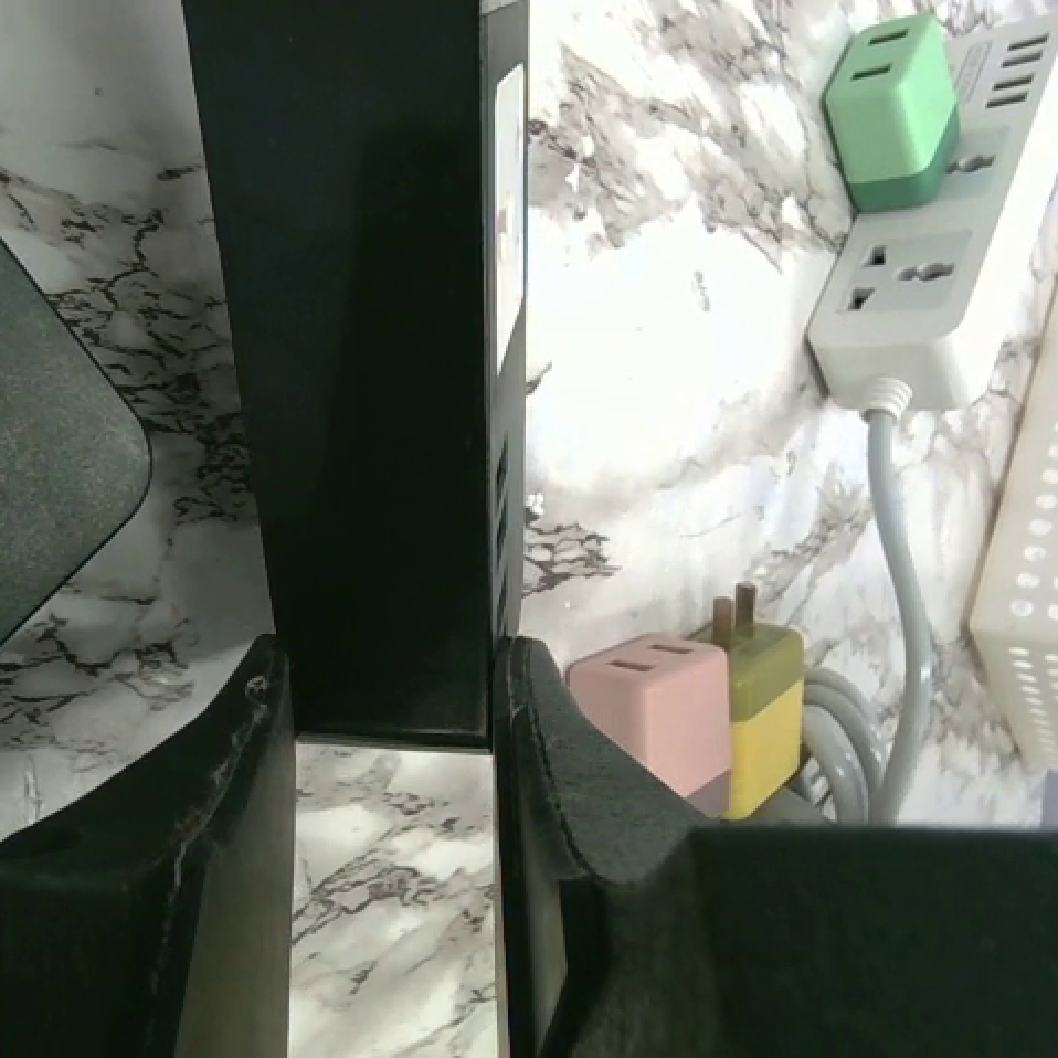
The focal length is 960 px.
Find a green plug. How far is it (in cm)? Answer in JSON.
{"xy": [891, 102], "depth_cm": 29.3}
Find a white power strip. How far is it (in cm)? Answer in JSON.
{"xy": [930, 274], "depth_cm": 29.9}
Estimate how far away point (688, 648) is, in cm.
24.7
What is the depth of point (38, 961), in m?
0.05
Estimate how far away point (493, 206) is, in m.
0.11
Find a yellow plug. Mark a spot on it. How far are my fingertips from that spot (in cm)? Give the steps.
Where the fingertips would meet: at (408, 660), depth ≈ 14.9 cm
Yellow plug: at (760, 648), depth ≈ 26.6 cm
Forward = object depth - fingertip depth = 26.6 - 14.9 = 11.7 cm
Right of the fingertips ≈ 9.2 cm
Down from the fingertips ≈ 1.2 cm
Distance = √(forward² + right² + down²) = √(11.7² + 9.2² + 1.2²) = 14.9 cm
